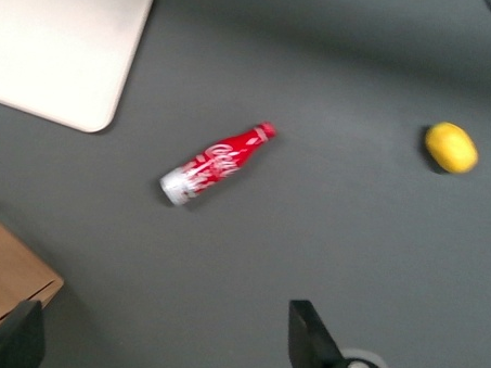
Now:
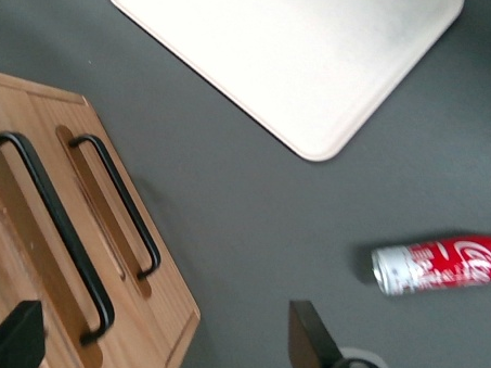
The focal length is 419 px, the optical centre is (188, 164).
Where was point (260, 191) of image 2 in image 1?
[72, 169]
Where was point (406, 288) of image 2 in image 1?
[186, 193]
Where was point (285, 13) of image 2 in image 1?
[39, 34]
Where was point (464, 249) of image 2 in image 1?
[211, 151]
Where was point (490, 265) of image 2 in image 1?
[231, 154]
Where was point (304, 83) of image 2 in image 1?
[71, 79]
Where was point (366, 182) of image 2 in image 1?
[142, 133]
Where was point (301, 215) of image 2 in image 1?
[107, 175]
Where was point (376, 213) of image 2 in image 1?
[157, 152]
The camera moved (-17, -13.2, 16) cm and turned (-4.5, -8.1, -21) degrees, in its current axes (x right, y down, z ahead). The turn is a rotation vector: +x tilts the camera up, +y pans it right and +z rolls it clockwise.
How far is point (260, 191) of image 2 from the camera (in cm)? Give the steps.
Match in image 1: (72, 169)
Lens distortion: small
Without the rotation = (72, 169) rotated by (4.5, 8.1, 21) degrees = (144, 107)
Disparity in x = 144 - 260 = -116 px
Pixels from centre = 144 - 188 = -44 px
Depth = (focal length * move right - pixels from centre * move ahead) / disparity = (419 * (-17) - (-44) * 16) / (-116) = (-7123 - (-704)) / (-116) = -6419 / (-116) = 55.3 cm
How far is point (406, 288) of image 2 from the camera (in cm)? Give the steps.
Match in image 1: (186, 193)
Lens distortion: small
Without the rotation = (186, 193) rotated by (4.5, 8.1, 21) degrees = (240, 169)
Disparity in x = 240 - 406 = -166 px
Pixels from centre = 240 - 188 = 52 px
Depth = (focal length * move right - pixels from centre * move ahead) / disparity = (419 * (-17) - 52 * 16) / (-166) = (-7123 - 832) / (-166) = -7955 / (-166) = 47.9 cm
